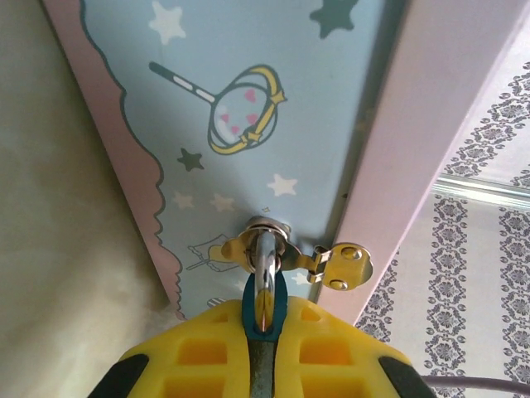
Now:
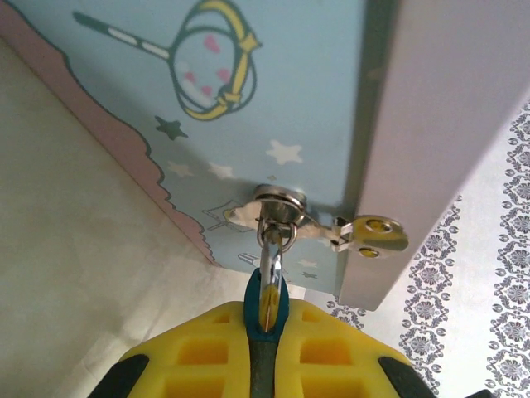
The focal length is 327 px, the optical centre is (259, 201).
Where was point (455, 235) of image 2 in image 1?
[392, 295]
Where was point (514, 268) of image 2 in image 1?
[440, 327]
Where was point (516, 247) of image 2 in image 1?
[441, 309]
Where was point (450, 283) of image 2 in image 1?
[388, 339]
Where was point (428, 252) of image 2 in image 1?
[369, 309]
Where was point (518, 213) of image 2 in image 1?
[442, 279]
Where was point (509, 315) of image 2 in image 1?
[438, 371]
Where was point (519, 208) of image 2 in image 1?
[443, 275]
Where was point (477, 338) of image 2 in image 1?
out of view
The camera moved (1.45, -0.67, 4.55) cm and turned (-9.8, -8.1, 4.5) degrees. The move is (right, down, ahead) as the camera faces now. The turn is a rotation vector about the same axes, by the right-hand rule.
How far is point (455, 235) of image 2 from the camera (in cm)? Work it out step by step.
Match in image 1: (392, 295)
Lens distortion: small
Corrected for the turn = (392, 295) rotated by (9.8, 8.1, -4.5) degrees = (449, 228)
Disparity in y = 228 − 235 = -7 px, too small to triangulate
Estimated depth ≈ 57.9 cm
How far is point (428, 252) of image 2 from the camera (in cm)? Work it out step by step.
Match in image 1: (369, 309)
Lens distortion: small
Corrected for the turn = (369, 309) rotated by (9.8, 8.1, -4.5) degrees = (424, 243)
Disparity in y = 243 − 252 = -9 px, too small to triangulate
Estimated depth ≈ 58.5 cm
